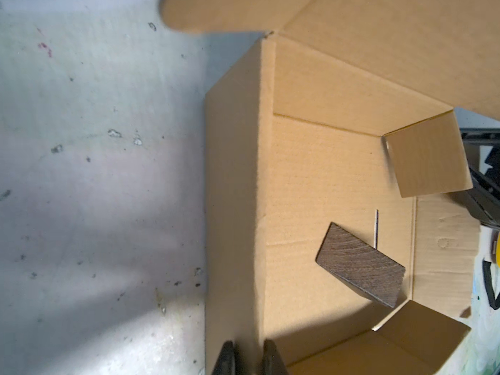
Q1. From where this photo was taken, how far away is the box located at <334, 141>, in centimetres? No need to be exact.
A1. Approx. 16 cm.

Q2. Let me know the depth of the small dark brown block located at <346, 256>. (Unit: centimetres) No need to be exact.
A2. Approx. 17 cm.

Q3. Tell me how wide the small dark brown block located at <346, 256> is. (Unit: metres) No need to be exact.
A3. Approx. 0.03 m.

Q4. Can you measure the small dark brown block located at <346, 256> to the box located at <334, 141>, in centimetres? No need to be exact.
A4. Approx. 7 cm.

